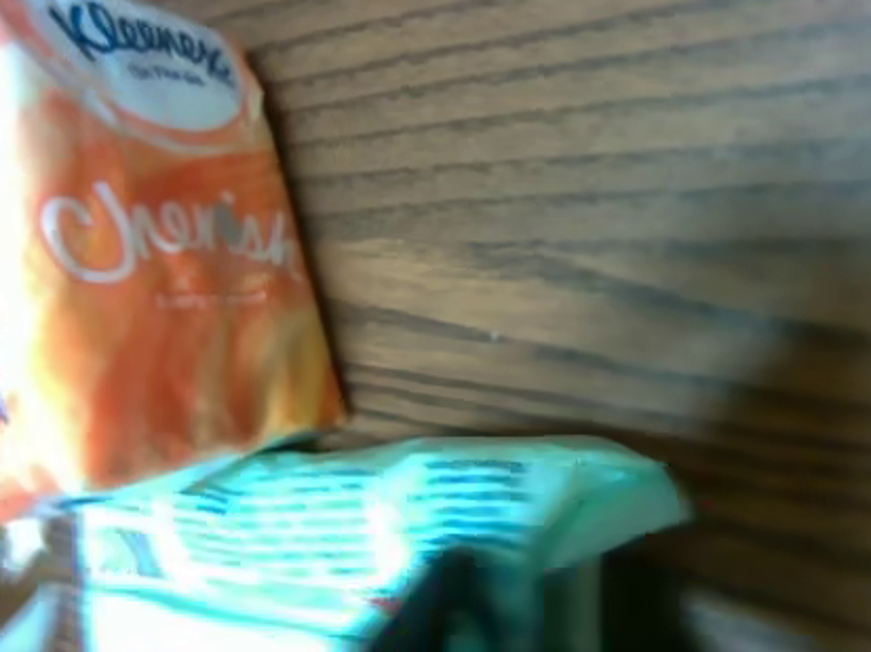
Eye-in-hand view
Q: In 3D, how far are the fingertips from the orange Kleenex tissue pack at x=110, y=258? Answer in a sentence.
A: The distance separating the orange Kleenex tissue pack at x=110, y=258 from the fingertips is 7.4 cm.
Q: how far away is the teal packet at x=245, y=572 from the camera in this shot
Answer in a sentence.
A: The camera depth at the teal packet at x=245, y=572 is 12.3 cm.
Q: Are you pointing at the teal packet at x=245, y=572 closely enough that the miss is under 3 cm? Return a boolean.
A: false
